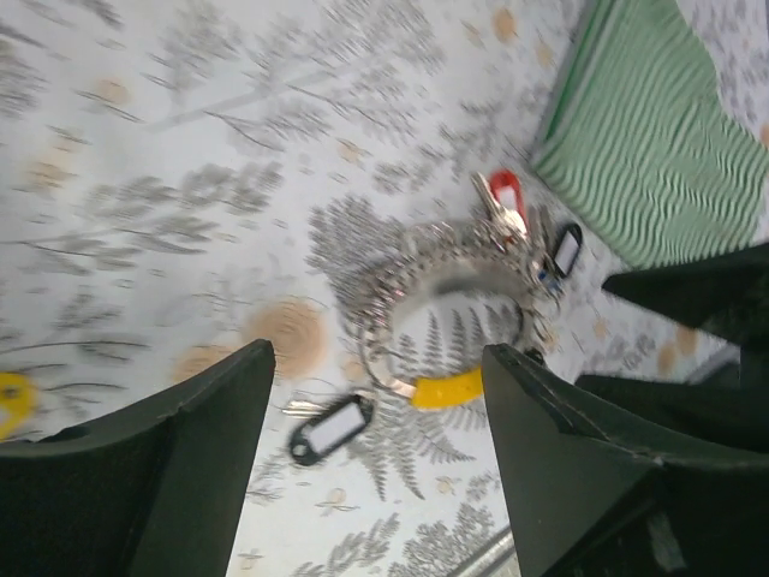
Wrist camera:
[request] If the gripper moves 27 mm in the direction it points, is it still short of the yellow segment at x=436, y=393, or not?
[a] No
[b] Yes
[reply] b
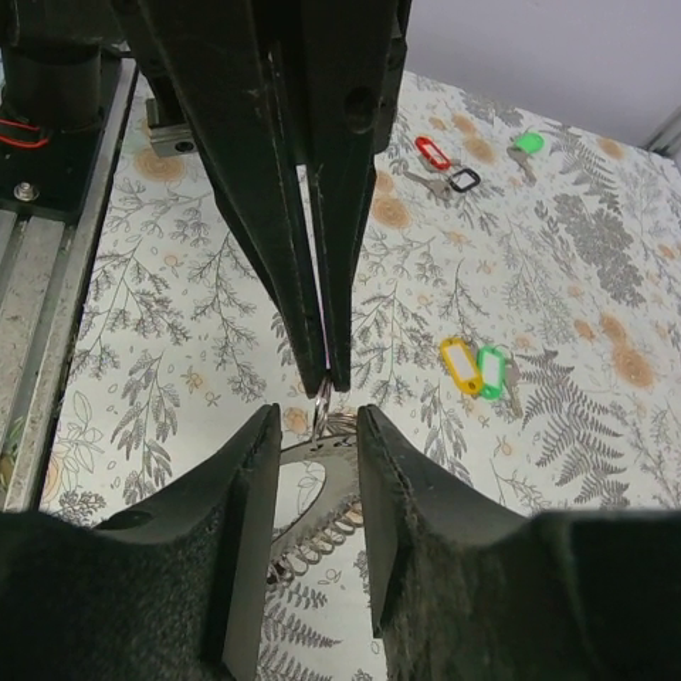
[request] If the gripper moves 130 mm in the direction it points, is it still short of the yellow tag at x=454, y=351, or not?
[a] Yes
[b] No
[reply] a
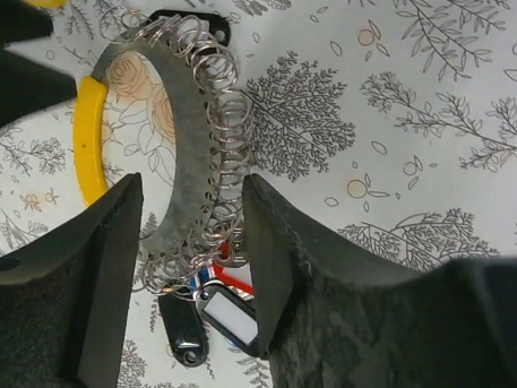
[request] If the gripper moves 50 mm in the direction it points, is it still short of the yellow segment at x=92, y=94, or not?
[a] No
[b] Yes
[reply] b
